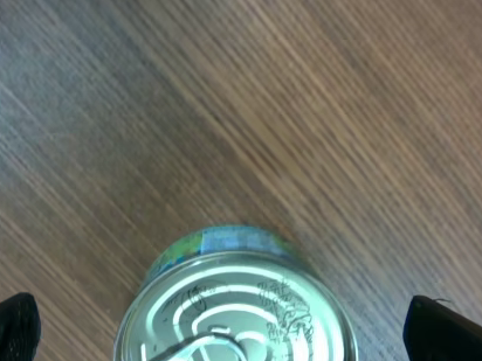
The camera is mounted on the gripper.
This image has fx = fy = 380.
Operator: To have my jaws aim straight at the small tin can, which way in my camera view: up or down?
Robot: down
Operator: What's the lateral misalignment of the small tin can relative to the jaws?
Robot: right 0.4 centimetres
